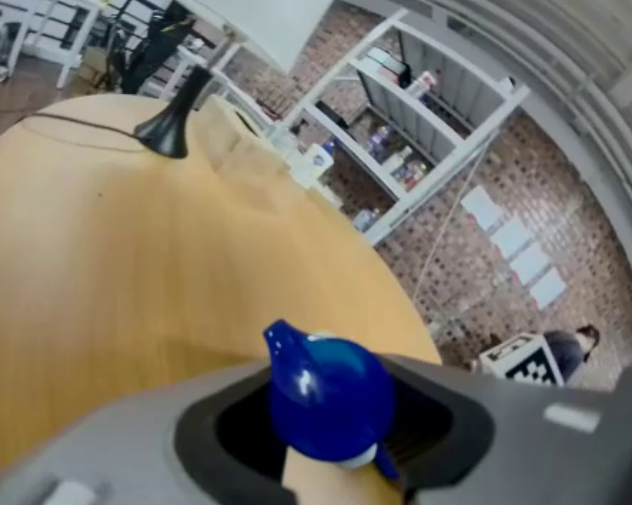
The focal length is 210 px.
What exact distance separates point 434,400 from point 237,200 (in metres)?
0.364

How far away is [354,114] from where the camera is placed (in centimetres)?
161.0

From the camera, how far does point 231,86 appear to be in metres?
1.531

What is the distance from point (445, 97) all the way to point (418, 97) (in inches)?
18.75

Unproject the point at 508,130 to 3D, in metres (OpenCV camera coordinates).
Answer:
(1.447, -0.921, 1.140)

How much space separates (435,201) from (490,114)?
0.710m

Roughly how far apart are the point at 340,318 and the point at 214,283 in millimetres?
198

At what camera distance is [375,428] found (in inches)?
2.95

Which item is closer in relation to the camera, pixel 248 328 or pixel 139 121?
pixel 248 328

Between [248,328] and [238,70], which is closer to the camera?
[248,328]

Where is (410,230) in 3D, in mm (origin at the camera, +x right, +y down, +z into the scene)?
(718, -168, 1550)

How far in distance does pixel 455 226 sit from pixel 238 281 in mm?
1631

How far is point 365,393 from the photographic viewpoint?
0.078 metres

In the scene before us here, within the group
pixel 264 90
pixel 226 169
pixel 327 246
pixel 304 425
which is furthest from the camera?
pixel 264 90

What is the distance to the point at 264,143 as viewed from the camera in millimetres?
404

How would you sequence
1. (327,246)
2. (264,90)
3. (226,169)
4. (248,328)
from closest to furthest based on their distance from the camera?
(248,328), (226,169), (327,246), (264,90)

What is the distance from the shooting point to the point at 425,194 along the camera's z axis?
4.661 feet

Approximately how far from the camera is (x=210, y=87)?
2.104 metres

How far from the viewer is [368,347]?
32.3 cm

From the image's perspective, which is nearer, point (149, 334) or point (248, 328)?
point (149, 334)

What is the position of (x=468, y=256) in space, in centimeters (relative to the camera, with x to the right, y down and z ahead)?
(112.4, 3.0, 138.2)

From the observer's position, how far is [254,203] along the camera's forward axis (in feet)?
1.267

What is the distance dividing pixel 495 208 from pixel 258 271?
1.732m
